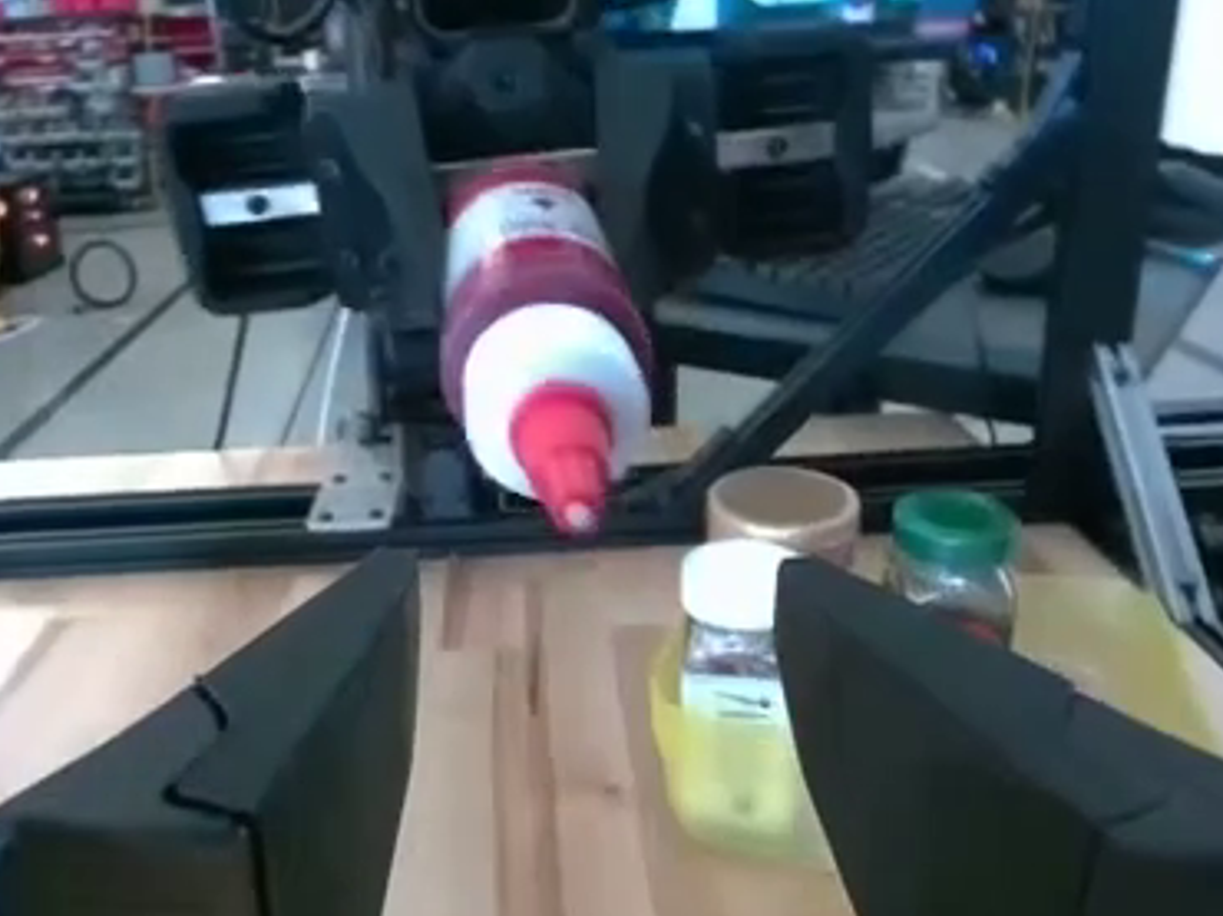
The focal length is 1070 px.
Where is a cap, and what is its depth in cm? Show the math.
Pixel: (570, 477)
Edges: (520, 458), (609, 458)
Apparent span = 609 - 520 = 89 px
True span ≈ 1.2 cm
Distance from the camera = focal length * true span / apparent span = 1070 * 1.2 / 89 = 14.4 cm
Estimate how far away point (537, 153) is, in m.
0.288
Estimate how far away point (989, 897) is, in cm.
6.8
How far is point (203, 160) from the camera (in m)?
0.289
